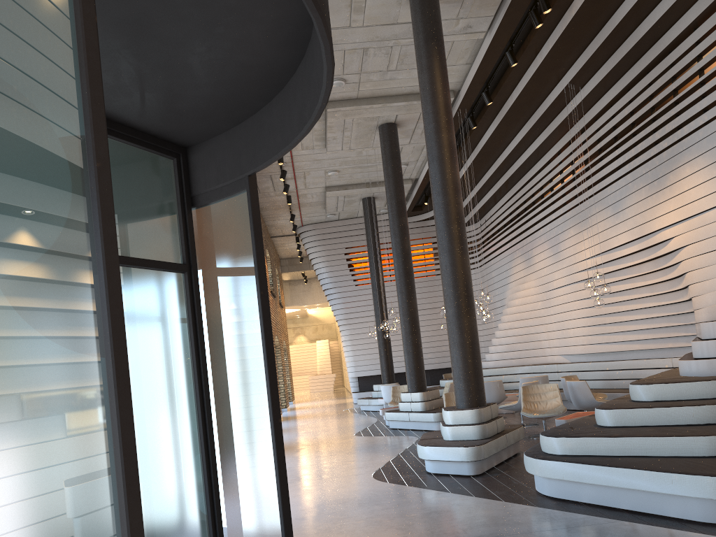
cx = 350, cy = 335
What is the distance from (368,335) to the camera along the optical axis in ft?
61.8

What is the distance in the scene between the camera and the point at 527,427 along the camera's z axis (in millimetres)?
10437

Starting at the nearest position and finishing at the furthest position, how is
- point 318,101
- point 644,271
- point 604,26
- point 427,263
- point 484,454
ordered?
1. point 318,101
2. point 484,454
3. point 604,26
4. point 644,271
5. point 427,263

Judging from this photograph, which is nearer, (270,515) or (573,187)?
(270,515)

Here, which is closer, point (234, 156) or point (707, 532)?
point (234, 156)

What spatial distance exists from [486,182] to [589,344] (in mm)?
5072

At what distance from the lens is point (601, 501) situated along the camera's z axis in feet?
16.8

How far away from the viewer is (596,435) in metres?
5.41

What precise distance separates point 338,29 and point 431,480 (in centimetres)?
616

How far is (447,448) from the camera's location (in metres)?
7.01

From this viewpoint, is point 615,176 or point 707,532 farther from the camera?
point 615,176

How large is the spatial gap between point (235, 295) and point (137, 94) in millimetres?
1102

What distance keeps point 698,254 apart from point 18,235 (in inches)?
355

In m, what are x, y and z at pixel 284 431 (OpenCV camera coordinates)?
(-1.52, 2.21, 14.10)

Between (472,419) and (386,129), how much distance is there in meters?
7.00

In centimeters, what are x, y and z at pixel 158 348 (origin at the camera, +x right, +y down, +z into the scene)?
(-99, 7, 317)

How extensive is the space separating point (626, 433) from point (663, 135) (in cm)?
544

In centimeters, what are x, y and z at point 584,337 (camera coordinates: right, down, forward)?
(466, 4, 1229)

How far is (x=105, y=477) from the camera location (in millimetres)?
944

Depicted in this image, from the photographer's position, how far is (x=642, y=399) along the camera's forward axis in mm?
5939

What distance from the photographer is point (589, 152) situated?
11254 millimetres

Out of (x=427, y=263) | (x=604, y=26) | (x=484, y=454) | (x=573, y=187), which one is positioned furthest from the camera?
(x=427, y=263)

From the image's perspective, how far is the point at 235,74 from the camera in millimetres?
2695
